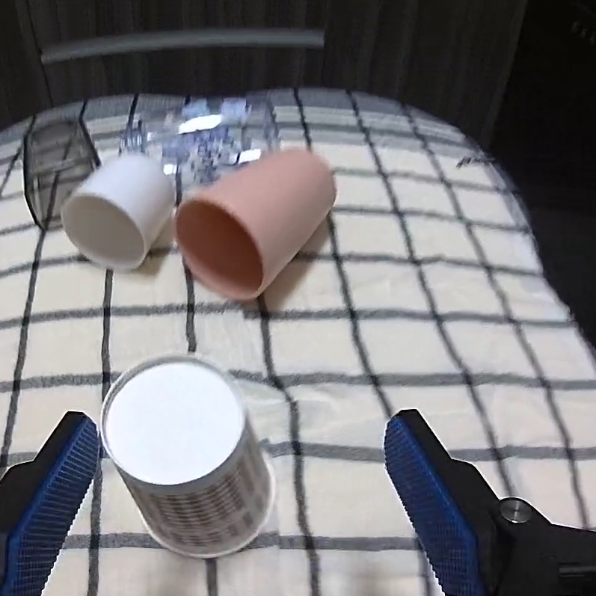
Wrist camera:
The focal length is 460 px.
What would you say the width of the white cup at pixel <115, 216> is, in cm? Side to side, the width of the white cup at pixel <115, 216> is about 8.3 cm.
the paper cup at pixel <178, 435> or the pink cup at pixel <256, 212> nearer to camera Of the two, the paper cup at pixel <178, 435> and the pink cup at pixel <256, 212>, the one nearest the camera is the paper cup.
Figure out the length of the pink cup at pixel <256, 212>. Use cm. Measured along its longest side, the pink cup at pixel <256, 212> is about 11.8 cm.
I'm about to grab the pink cup at pixel <256, 212>. How wide is it, in cm? A gripper closing on the pink cup at pixel <256, 212> needs an opening of about 6.5 cm.
How far into the scene is the white cup at pixel <115, 216>, counting from the camera, in cm? The range from the camera to the white cup at pixel <115, 216> is 28.9 cm.
